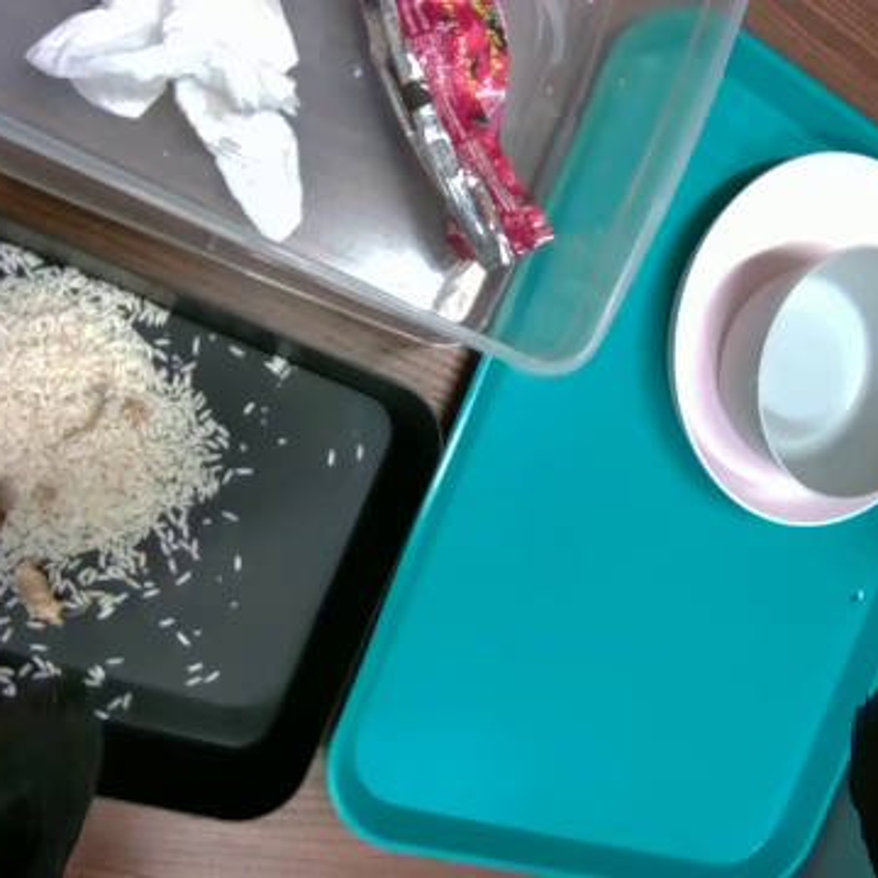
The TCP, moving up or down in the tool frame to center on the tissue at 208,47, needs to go 75 millimetres up.
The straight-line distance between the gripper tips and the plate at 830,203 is 383 millimetres.
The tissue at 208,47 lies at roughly 257 millimetres from the camera.
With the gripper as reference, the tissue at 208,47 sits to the left.
